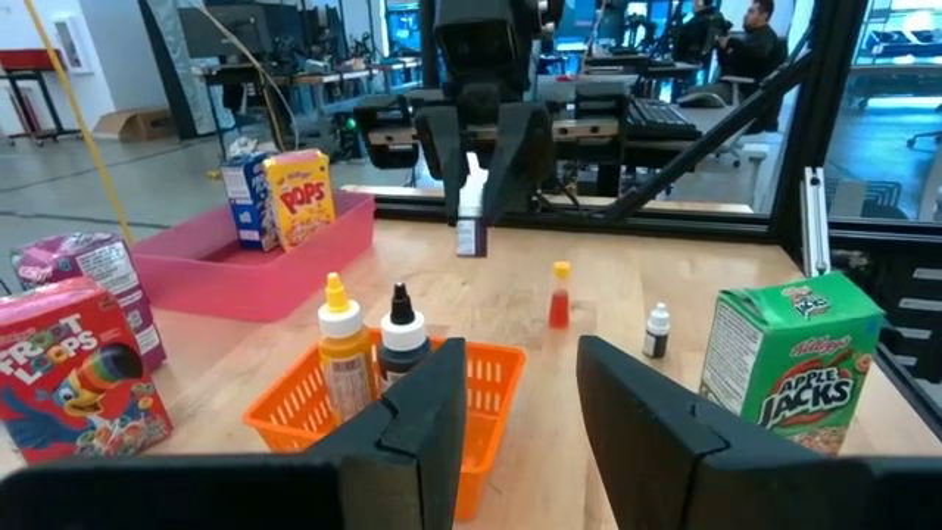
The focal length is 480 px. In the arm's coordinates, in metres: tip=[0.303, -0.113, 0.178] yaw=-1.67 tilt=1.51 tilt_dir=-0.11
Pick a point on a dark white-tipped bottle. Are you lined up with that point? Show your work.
Dark white-tipped bottle: at (404, 337)
Spot straight below the gripper: below the image
Gap right in the image ≈ -0.051 m
Gap up in the image ≈ 0.157 m
Image right, in the arm's axes = (cos(yaw), sin(yaw)) = (cos(-1.67), sin(-1.67)) = (-0.099, -0.995)
Image up, in the arm's axes = (-sin(yaw), cos(yaw)) = (0.995, -0.099)
Move = gap right * image right + gap up * image up = -0.051 * (-0.099, -0.995) + 0.157 * (0.995, -0.099) = (0.161, 0.035) m
Goal = tip + move = (0.303, -0.113) + (0.161, 0.035) = (0.464, -0.078) m
Length of the move = sqrt(0.161^2 + 0.035^2) = 0.165 m
Lined up (within 0.02 m)? 0.165 >= 0.02, so no
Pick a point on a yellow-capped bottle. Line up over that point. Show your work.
Yellow-capped bottle: at (343, 349)
Spot straight below the gripper: below the image
Gap right in the image ≈ -0.092 m
Gap up in the image ≈ 0.169 m
Image right, in the arm's axes = (cos(yaw), sin(yaw)) = (cos(-1.67), sin(-1.67)) = (-0.099, -0.995)
Image up, in the arm's axes = (-sin(yaw), cos(yaw)) = (0.995, -0.099)
Move = gap right * image right + gap up * image up = -0.092 * (-0.099, -0.995) + 0.169 * (0.995, -0.099) = (0.177, 0.075) m
Goal = tip + move = (0.303, -0.113) + (0.177, 0.075) = (0.480, -0.038) m
Length of the move = sqrt(0.177^2 + 0.075^2) = 0.192 m
Already lined up (within 0.02 m)? 0.192 >= 0.02, so no
